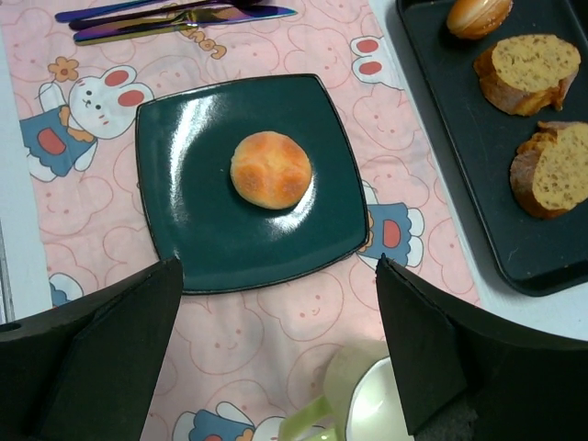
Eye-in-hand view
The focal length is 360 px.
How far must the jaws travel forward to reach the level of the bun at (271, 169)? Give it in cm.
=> Roughly 13 centimeters ahead of the tips.
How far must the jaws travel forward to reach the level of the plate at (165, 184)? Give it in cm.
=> Roughly 14 centimeters ahead of the tips.
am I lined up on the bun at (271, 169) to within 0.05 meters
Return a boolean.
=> false
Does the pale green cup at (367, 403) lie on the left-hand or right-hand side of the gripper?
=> The answer is right.
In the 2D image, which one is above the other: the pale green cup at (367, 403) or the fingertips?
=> In the 2D image, the fingertips are above the pale green cup at (367, 403).
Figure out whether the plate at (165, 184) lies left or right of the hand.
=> The plate at (165, 184)? left.
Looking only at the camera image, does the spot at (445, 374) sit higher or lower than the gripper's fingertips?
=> In the camera image, the spot at (445, 374) appears lower than the gripper's fingertips.
